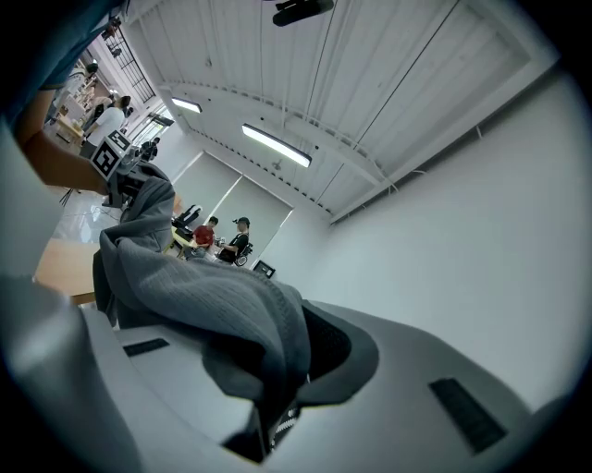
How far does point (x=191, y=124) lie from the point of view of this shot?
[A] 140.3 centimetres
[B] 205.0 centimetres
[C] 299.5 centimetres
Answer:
C
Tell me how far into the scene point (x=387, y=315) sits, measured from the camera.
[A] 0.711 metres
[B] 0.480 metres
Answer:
A
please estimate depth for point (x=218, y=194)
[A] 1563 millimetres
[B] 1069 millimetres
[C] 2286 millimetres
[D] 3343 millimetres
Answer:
D
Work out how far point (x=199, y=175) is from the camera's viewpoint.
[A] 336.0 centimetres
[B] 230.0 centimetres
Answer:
A
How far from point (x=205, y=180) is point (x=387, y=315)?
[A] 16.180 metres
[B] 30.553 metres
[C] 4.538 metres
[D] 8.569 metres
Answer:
C
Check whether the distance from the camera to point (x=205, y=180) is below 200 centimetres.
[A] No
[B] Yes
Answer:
A
